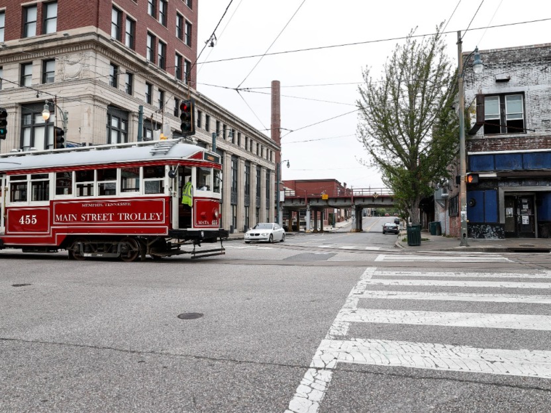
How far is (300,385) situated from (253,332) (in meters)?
1.54

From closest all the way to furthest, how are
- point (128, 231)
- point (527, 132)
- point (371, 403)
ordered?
1. point (371, 403)
2. point (128, 231)
3. point (527, 132)

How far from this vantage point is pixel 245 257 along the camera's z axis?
47.5 feet

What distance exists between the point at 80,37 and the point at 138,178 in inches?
741

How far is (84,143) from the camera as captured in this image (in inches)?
971

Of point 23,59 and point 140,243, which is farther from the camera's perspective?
point 23,59

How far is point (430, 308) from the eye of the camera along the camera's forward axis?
19.4 ft

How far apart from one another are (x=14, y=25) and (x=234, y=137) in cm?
2465

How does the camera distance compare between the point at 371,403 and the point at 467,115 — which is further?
the point at 467,115

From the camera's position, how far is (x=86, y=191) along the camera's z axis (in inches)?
526

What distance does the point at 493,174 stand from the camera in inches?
858

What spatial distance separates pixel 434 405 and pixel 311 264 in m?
8.99

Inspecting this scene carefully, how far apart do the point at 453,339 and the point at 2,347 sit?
4618 mm

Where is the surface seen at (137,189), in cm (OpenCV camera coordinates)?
(-424, -52, 1283)

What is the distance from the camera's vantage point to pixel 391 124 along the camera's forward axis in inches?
886

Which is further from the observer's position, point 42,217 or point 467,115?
point 467,115

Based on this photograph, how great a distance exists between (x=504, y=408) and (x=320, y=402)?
1.22 m

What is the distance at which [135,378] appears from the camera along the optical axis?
3.34m

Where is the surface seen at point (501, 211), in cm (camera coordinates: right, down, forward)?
(1163, 26, 2201)

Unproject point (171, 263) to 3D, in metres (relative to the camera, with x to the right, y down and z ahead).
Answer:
(-3.12, 1.69, 12.53)

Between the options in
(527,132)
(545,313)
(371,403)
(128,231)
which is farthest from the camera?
(527,132)

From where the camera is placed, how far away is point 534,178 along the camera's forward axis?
2183 cm

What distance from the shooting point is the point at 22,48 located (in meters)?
27.9
